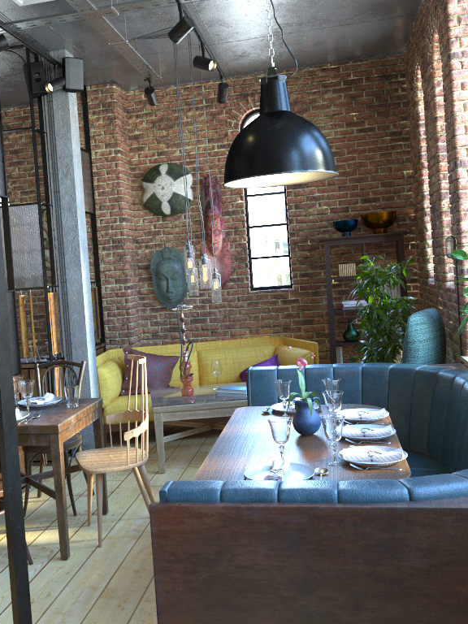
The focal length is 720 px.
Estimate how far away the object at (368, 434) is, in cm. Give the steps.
Endpoints: (342, 433), (395, 433)
Physical span: about 24.6 cm
Span in the image = 395 - 342 = 53 px
Depth = focal length * physical span / span in the image = 720 * 24.6 / 53 = 334.2 cm
